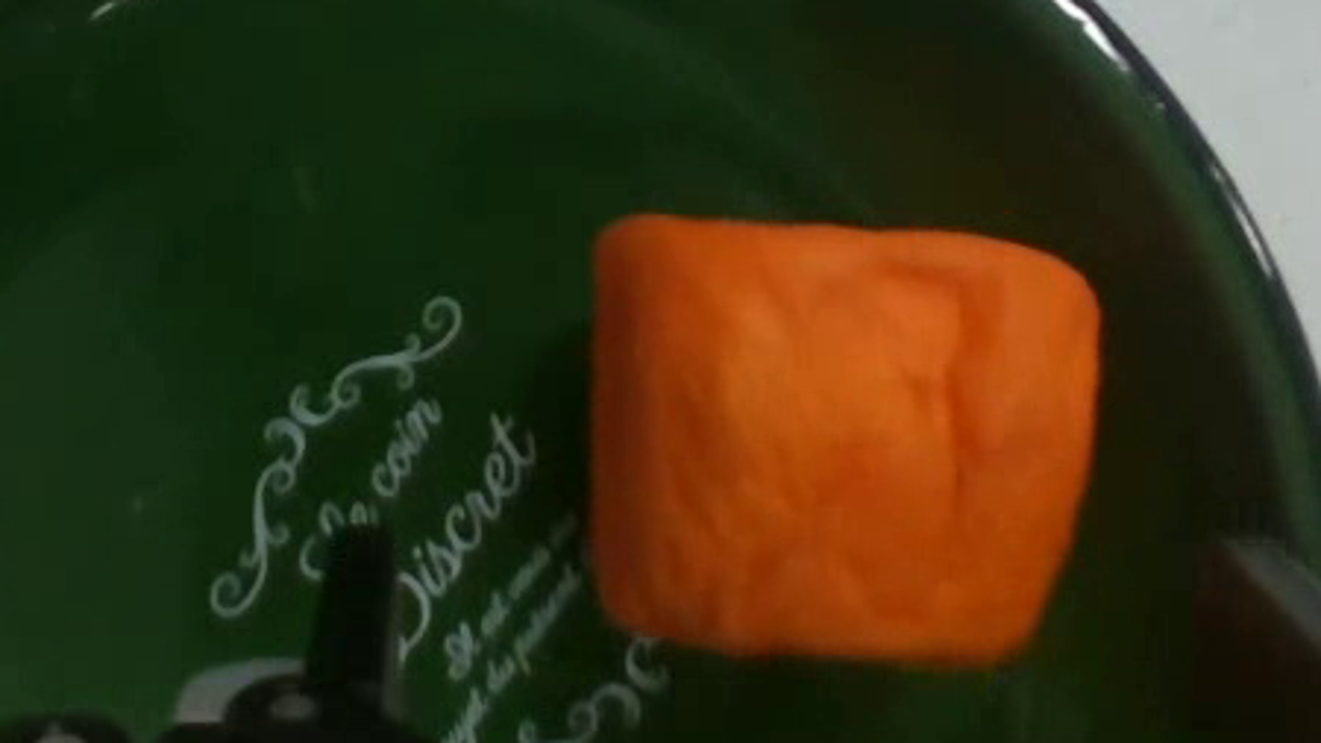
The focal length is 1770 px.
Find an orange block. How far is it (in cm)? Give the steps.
Location: (843, 415)
Opposite edges: (595, 429), (1090, 457)
Size in the image = √((1090 - 595)² + (457 - 429)²) = 496 px
Actual size ≈ 5.7 cm
Depth = focal length × actual size / size in the image = 1770 × 5.7 / 496 = 20.3 cm
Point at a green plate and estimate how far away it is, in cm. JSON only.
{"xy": [124, 239], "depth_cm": 25.6}
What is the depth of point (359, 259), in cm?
25.7
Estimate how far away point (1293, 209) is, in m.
0.262
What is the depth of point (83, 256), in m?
0.256
